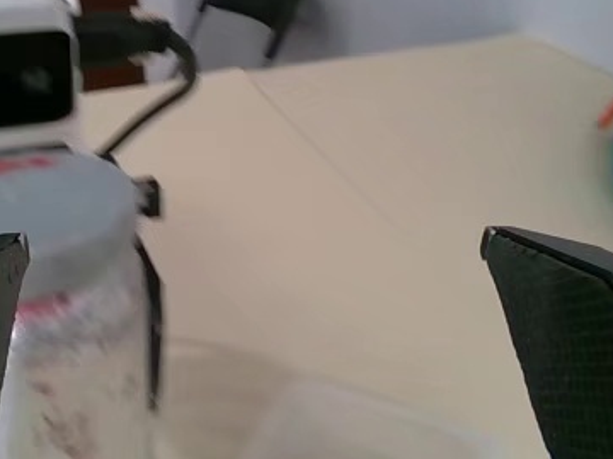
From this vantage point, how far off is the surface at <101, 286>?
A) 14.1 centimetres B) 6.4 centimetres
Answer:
A
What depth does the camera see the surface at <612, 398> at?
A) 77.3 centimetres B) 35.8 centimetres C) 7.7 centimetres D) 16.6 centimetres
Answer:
C
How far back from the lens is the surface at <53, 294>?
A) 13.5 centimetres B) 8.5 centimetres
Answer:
A
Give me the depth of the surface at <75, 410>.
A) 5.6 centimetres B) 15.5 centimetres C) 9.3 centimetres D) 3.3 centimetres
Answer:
B
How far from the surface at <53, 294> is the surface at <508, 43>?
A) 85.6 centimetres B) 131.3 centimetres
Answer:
A
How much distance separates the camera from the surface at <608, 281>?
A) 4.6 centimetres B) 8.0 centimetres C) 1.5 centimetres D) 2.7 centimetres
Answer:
B
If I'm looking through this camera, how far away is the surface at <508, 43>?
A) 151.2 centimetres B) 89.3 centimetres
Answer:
B
